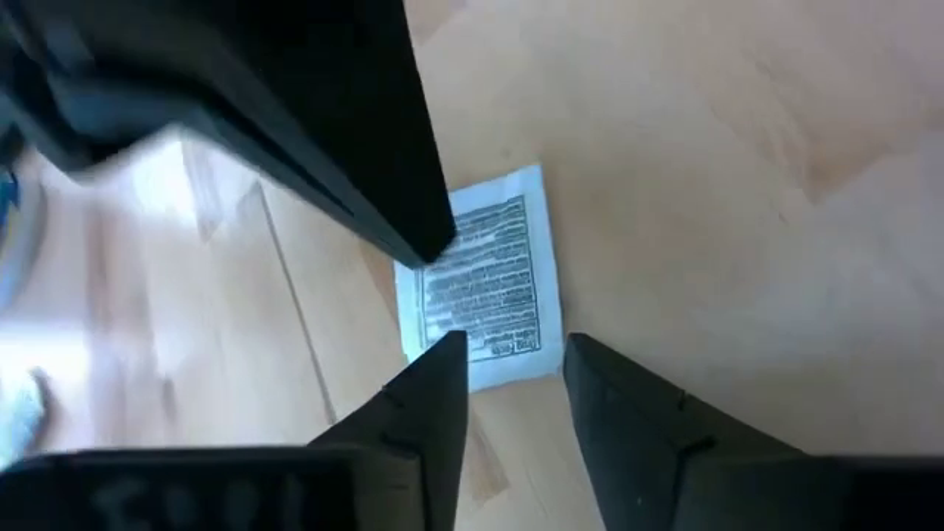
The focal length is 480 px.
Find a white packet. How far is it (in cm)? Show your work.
Position in the image: (480, 280)
Edges: (463, 188), (490, 386)
Apparent size = sqrt((490 - 463)^2 + (386 - 188)^2) = 200 px
Real size: about 4.7 cm
Distance from the camera = focal length * real size / apparent size = 480 * 4.7 / 200 = 11.3 cm
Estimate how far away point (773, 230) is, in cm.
8.0
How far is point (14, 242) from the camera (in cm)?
26.7
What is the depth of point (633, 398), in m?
0.07
